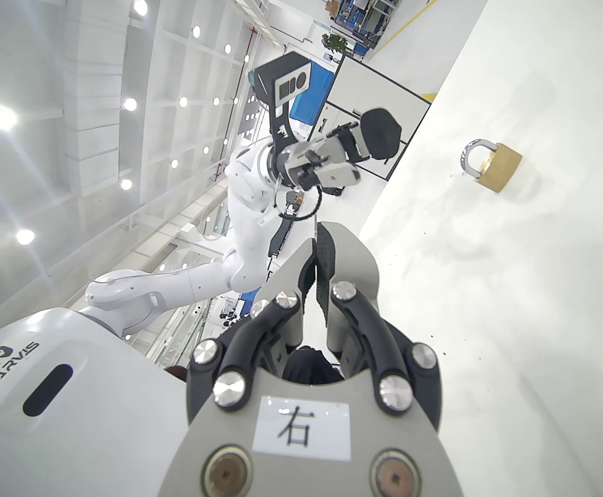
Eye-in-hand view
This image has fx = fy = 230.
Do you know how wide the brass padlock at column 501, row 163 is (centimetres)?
4.1 cm

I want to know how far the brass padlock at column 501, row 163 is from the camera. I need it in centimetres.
22.4 cm

